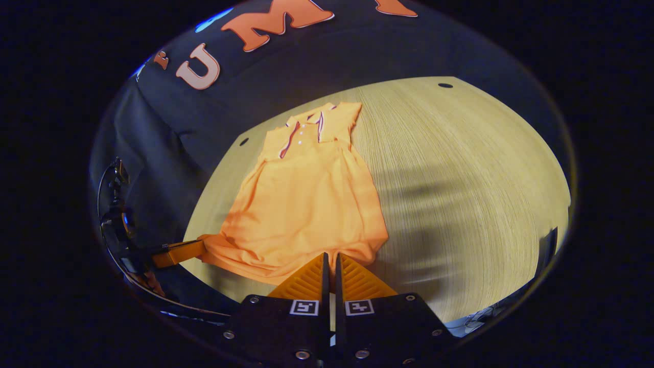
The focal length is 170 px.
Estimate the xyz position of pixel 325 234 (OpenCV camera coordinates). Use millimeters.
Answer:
(-3, 64, 190)

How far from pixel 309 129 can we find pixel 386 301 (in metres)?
0.399

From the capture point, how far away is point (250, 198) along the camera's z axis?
0.286 meters

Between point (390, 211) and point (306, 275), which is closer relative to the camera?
point (306, 275)

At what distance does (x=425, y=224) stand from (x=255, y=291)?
0.238 metres

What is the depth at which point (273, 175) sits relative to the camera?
311mm

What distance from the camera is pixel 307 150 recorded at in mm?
320

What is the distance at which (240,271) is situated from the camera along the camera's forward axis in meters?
0.174

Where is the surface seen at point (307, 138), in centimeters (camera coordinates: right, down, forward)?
(-4.6, -12.6, 35.2)

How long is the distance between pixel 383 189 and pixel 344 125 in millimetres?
196

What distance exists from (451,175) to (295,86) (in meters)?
0.568

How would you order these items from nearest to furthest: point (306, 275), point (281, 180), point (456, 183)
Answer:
1. point (306, 275)
2. point (456, 183)
3. point (281, 180)

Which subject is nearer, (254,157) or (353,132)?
(353,132)

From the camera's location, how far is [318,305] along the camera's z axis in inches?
2.43

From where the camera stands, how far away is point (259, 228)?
0.236 m

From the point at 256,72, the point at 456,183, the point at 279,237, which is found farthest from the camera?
the point at 256,72

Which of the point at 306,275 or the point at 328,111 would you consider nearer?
the point at 306,275

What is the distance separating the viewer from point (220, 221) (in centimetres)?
29.3

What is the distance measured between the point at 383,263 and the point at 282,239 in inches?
5.28

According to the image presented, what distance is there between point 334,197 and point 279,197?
0.101 m

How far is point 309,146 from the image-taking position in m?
0.325

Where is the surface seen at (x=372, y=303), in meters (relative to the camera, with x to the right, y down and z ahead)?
(0.022, 0.066, 0.061)

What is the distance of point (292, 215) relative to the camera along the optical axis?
0.230 metres
